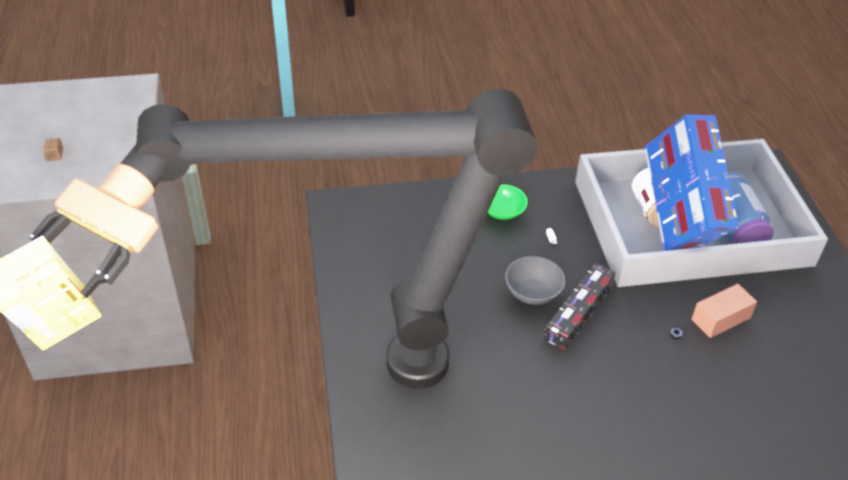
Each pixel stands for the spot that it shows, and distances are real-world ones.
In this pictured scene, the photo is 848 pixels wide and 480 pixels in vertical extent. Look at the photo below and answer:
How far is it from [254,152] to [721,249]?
0.896 metres

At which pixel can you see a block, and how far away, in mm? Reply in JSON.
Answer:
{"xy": [724, 310], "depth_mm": 1701}

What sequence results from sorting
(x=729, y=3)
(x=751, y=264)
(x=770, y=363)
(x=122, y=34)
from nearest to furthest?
(x=770, y=363) → (x=751, y=264) → (x=122, y=34) → (x=729, y=3)

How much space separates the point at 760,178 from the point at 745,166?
0.045m

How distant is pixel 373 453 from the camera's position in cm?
153.0

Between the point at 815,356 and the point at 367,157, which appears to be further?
the point at 815,356

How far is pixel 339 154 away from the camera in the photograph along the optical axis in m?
1.367

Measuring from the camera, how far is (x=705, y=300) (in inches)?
67.61

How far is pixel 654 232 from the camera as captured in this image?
6.230 feet

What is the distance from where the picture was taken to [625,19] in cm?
415.9

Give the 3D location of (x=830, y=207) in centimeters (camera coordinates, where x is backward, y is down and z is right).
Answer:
(-333.3, -11.4, 142.7)

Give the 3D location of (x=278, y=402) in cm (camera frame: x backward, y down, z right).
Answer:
(-270.1, 46.2, -41.4)

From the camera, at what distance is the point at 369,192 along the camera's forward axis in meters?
1.967

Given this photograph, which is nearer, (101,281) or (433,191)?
(101,281)

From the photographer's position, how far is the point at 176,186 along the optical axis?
278.6cm

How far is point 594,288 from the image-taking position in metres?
1.741

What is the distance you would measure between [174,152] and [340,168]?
198.8 cm

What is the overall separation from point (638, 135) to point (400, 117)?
242.1 cm
